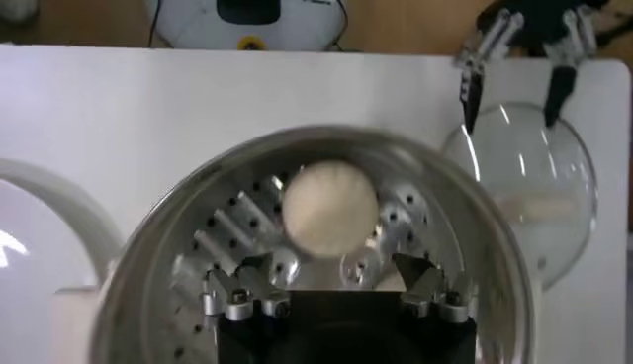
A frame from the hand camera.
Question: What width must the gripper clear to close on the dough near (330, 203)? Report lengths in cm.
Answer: Approx. 7.5 cm

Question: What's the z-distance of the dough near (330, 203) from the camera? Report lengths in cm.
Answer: Approx. 23.9 cm

